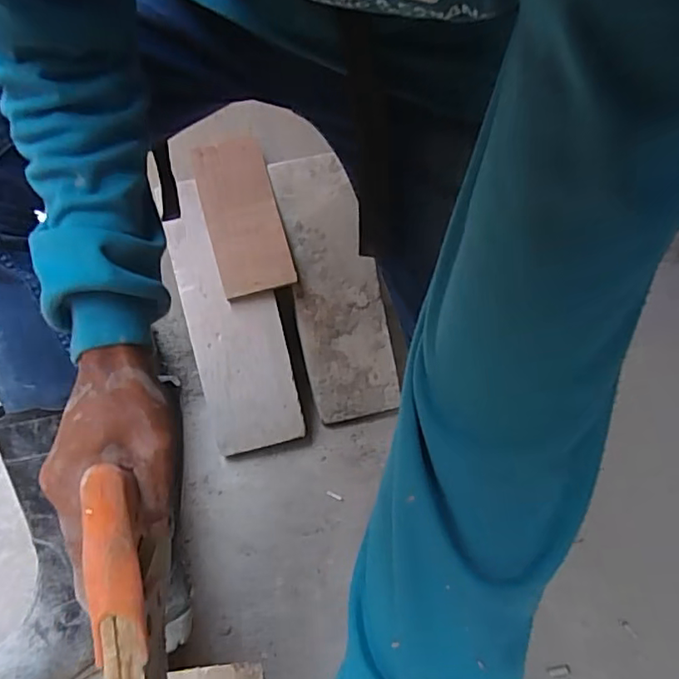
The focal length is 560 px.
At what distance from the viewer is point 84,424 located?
0.31 meters

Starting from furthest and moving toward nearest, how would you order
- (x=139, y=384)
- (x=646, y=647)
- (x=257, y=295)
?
1. (x=257, y=295)
2. (x=646, y=647)
3. (x=139, y=384)

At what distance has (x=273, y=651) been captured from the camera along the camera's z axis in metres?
0.80

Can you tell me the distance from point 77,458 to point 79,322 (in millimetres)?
81

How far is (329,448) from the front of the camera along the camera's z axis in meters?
1.25

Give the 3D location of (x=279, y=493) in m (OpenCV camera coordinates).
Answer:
(-0.122, 0.311, 1.122)

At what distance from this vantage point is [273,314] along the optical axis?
1.23 m

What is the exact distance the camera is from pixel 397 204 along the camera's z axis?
1.462 feet

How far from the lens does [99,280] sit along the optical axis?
32.1cm

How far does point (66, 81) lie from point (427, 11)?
20.7cm

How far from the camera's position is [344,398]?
129.2 centimetres

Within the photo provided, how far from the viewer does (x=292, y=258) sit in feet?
3.89

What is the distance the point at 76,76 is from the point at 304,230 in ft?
3.01

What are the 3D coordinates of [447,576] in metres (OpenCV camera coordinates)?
(0.048, 0.105, 0.249)

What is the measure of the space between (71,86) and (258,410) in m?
0.91

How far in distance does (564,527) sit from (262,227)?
3.331ft

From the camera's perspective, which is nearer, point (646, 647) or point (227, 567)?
point (646, 647)

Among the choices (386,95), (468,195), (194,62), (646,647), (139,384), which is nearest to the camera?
(468,195)

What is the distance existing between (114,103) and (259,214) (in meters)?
0.85

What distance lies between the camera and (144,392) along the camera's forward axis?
0.32 metres

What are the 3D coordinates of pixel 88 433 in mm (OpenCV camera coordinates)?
(-141, 53, 310)

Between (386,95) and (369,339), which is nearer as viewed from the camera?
(386,95)

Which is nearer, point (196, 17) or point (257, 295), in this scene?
point (196, 17)
